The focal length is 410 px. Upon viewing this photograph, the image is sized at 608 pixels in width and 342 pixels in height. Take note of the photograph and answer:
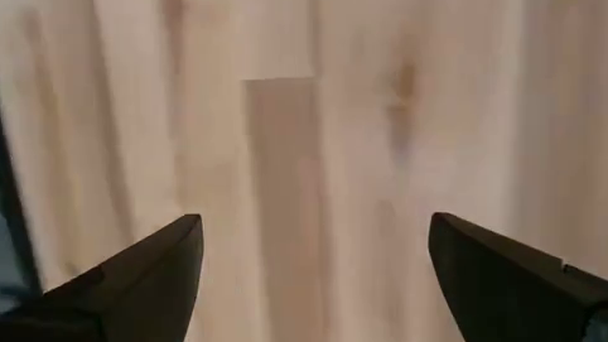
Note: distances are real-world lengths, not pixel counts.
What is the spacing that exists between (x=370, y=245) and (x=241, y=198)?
80 millimetres

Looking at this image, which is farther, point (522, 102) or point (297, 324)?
point (297, 324)

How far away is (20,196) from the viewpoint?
29.3cm

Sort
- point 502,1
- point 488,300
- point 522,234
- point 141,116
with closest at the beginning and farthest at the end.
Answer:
1. point 488,300
2. point 502,1
3. point 522,234
4. point 141,116

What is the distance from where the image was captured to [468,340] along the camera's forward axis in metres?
0.09

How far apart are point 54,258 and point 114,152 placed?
4.36 inches

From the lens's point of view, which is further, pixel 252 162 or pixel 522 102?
pixel 252 162

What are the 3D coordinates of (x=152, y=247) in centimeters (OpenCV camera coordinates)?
(-3.1, 1.6, 8.2)

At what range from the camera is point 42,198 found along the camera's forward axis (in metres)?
0.29

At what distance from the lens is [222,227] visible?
0.844 feet

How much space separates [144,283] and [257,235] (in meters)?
0.18

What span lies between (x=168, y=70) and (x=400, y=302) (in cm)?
19.1

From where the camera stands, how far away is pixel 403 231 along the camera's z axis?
0.750 feet

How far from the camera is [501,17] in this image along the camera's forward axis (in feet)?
0.61

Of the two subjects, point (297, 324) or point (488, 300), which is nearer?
point (488, 300)

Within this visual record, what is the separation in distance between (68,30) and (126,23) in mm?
43

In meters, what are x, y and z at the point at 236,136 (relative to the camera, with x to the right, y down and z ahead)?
(-0.039, -0.020, 0.236)

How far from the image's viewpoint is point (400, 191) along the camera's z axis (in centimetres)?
22.2

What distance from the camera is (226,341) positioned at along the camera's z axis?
0.28 meters

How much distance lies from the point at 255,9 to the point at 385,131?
0.09m

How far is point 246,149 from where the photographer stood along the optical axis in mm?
237

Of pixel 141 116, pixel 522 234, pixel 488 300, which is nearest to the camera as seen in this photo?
pixel 488 300

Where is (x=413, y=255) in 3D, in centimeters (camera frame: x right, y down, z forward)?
(6.0, 4.6, 23.1)
